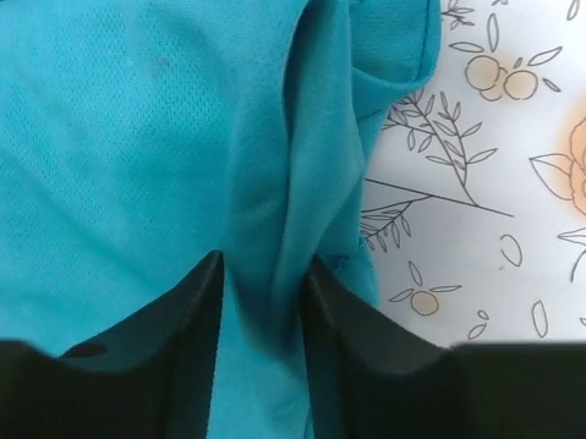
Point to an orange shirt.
Not in frame

